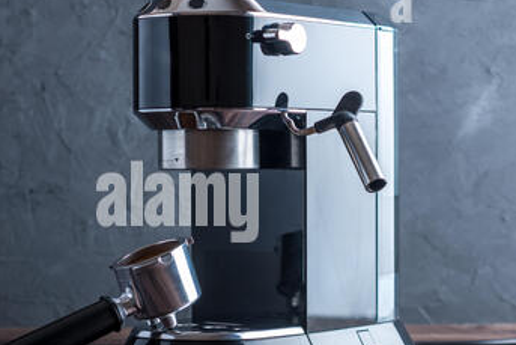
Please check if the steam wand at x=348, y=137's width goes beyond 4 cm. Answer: no
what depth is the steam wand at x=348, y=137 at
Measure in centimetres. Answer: 116.5 cm
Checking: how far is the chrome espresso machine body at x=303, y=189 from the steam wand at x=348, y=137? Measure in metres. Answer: 0.105 m
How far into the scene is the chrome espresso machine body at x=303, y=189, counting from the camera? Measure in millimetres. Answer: 1259 mm
